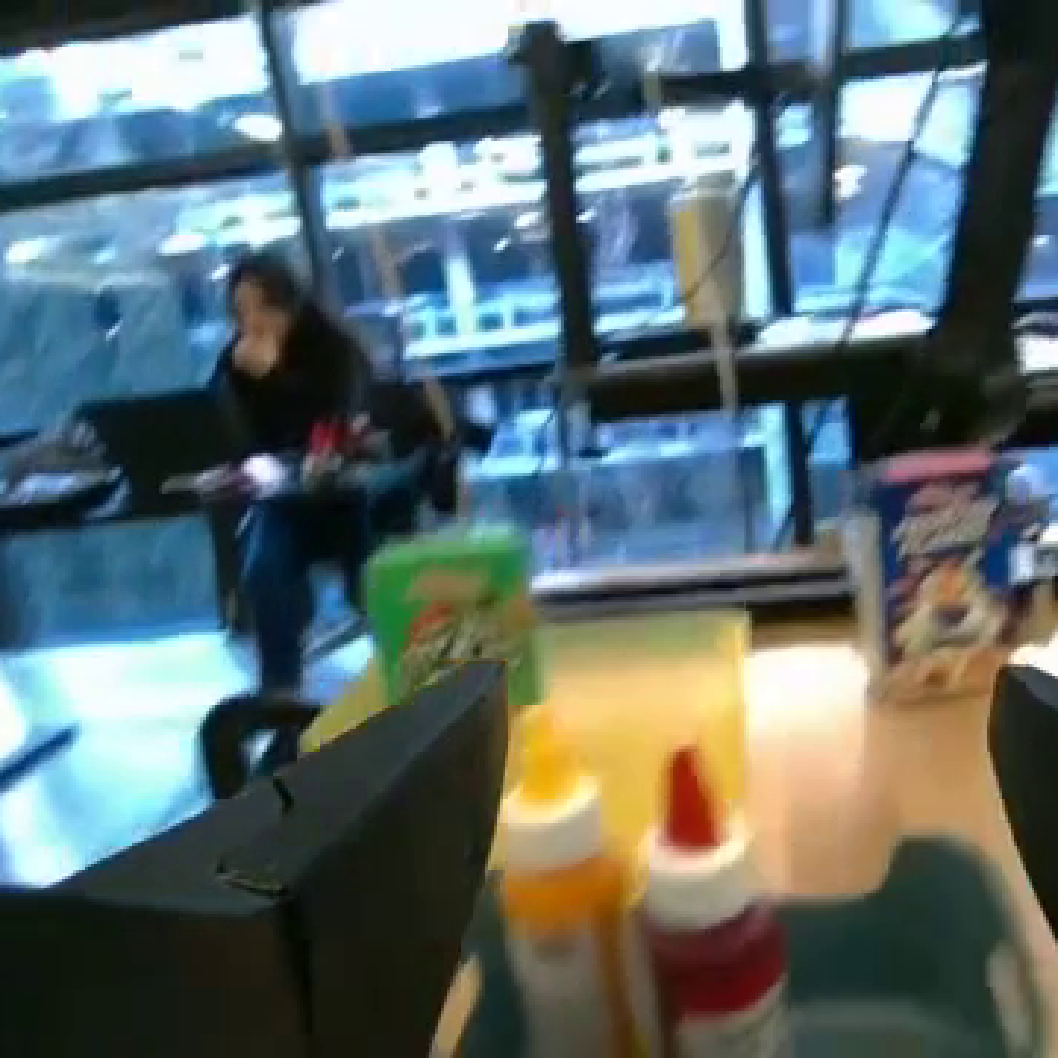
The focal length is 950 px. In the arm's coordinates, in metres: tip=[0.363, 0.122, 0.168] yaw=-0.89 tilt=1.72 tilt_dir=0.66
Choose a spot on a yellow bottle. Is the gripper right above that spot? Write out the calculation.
Yellow bottle: pixel (565, 900)
Where the gripper would land: below the image
Offset right in the image: about -0.048 m
Offset up in the image: about 0.122 m
Image right, in the arm's axes = (cos(yaw), sin(yaw)) = (cos(-0.89), sin(-0.89)) = (0.629, -0.777)
Image up, in the arm's axes = (-sin(yaw), cos(yaw)) = (0.777, 0.629)
Move = offset right * image right + offset up * image up = -0.048 * (0.629, -0.777) + 0.122 * (0.777, 0.629) = (0.065, 0.114) m
New position = tip + move = (0.363, 0.122) + (0.065, 0.114) = (0.428, 0.236) m
Distance to move = sqrt(0.065^2 + 0.114^2) = 0.131 m
Lined up (within 0.02 m)? 0.131 >= 0.02, so no
